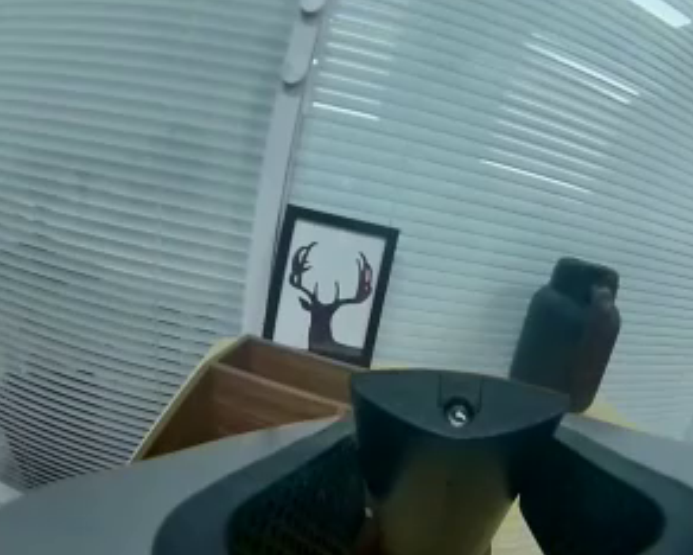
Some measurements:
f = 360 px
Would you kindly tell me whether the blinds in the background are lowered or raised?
The blinds are lowered.
Please tell me the depth of the box at (245, 397) as seen from the camera.
24 cm
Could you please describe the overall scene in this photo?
The camera looks past a dark gripper toward a light-coloured surface holding a brown wooden organiser with compartments, a black-framed picture of a stag and a dark bottle-like object. Behind them are windows or glass panels covered by horizontal blinds, with bright streaks of light reflected on the right.
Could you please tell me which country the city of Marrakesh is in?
Marrakesh is in Morocco.
Give me the depth of point (361, 250).
48 cm
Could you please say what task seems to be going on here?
The gripper seems to be positioned over a surface with several objects, but the exact task isn't clear from this photo.
